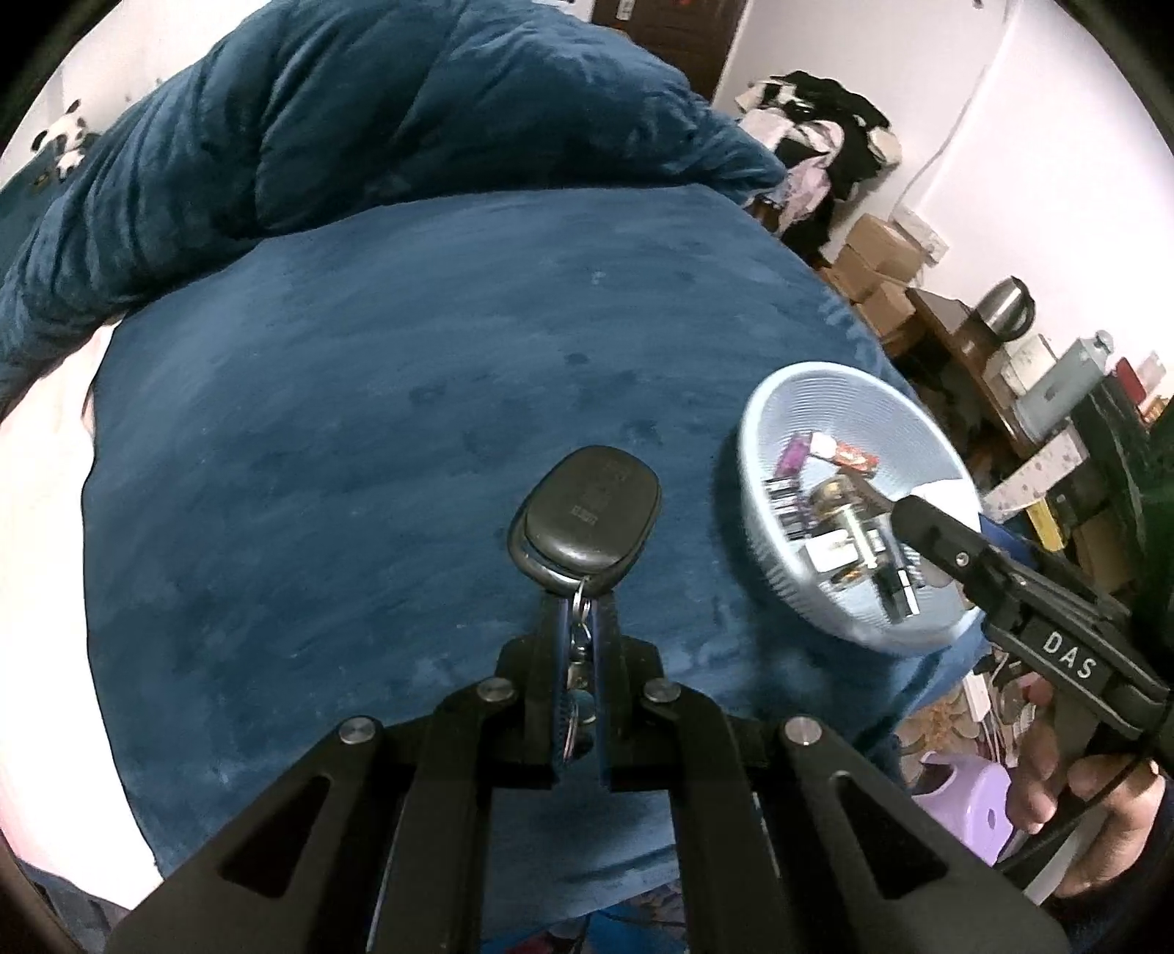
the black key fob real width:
32 mm.
